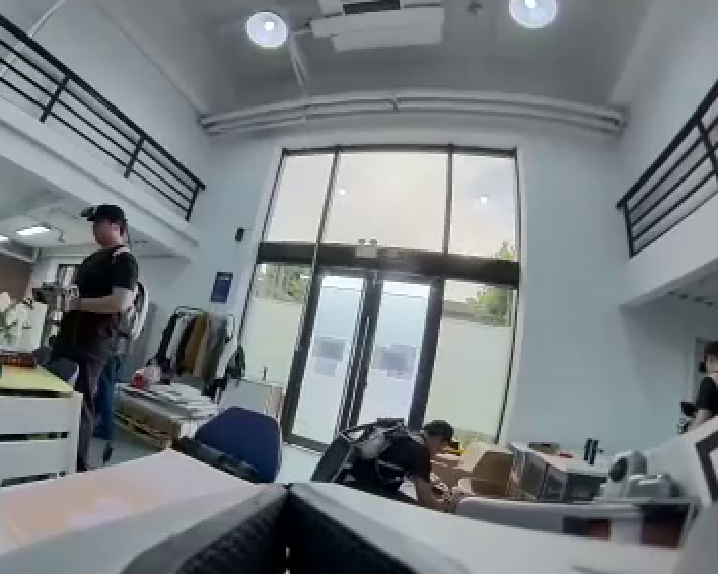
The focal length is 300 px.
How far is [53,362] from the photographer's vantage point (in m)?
1.214

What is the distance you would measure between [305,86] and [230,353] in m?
4.037

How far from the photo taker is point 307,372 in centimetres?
374.1

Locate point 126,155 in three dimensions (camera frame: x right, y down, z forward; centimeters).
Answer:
(-283.9, -183.1, 313.1)

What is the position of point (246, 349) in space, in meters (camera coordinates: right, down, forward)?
(-1.541, 0.854, 3.949)

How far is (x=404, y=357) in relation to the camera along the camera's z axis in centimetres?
366.8

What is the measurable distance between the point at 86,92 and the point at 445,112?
4472mm

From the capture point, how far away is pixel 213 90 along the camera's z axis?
176.84 inches

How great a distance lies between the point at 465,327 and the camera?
371.5 centimetres

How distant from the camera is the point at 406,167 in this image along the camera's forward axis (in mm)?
4444

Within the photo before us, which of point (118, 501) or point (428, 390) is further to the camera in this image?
point (428, 390)

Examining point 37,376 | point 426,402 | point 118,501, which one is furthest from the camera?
point 426,402

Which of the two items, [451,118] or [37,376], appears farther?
[451,118]

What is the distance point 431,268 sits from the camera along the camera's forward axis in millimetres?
3887

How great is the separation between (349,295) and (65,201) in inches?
145.88

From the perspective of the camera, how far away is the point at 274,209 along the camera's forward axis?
15.096 feet

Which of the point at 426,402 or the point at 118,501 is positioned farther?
the point at 426,402

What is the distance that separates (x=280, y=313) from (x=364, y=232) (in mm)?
1579

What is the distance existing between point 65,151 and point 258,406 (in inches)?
138.42

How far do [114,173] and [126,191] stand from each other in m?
0.269

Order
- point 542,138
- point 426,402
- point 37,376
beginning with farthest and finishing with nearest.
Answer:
point 542,138 → point 426,402 → point 37,376

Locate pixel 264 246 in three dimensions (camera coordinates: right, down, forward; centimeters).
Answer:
(-135.3, -62.0, 434.2)

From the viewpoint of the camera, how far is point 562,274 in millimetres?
3442
